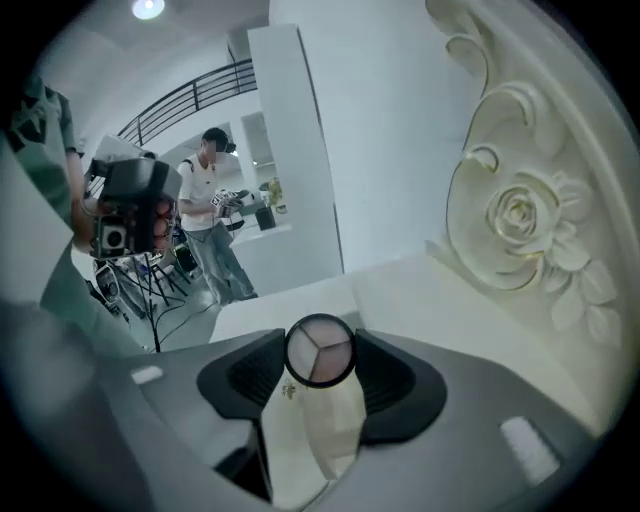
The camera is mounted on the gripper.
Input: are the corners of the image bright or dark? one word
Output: Dark
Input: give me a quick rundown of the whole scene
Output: A gripper with black fingertips is holding a small round item with a three-part face over a pale surface, next to an ornate cream panel with a carved rose. On the left someone is holding a dark device, and another person in a white top stands further back. Behind them are white walls and a dark upper railing.
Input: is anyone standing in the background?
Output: Yes, there's a person in a white top and jeans standing back there.
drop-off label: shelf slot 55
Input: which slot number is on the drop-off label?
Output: Slot 55
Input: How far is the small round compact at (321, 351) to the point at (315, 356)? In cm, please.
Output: 0.6 centimetres.
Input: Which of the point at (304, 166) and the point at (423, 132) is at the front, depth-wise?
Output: The point at (423, 132).
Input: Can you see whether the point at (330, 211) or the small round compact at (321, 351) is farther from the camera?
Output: The point at (330, 211).
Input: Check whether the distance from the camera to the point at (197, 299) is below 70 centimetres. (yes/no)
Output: No.
